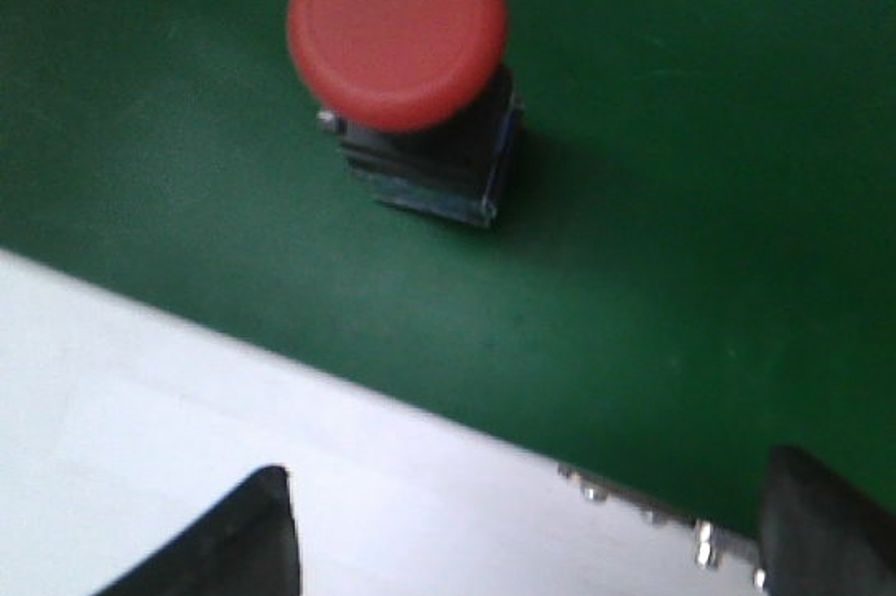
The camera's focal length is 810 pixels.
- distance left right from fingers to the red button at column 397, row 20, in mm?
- 24 mm left
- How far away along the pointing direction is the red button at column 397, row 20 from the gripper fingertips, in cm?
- around 4.7 cm
